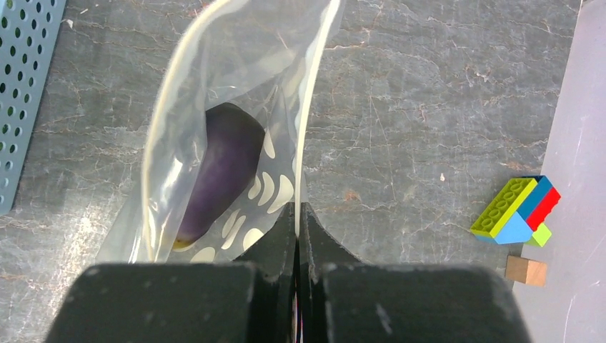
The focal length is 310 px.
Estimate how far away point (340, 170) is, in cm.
35.4
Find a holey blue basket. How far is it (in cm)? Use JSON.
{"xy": [30, 17], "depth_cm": 24.8}
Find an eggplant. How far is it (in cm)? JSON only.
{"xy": [234, 130], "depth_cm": 26.3}
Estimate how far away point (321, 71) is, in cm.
35.2
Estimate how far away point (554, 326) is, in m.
0.380
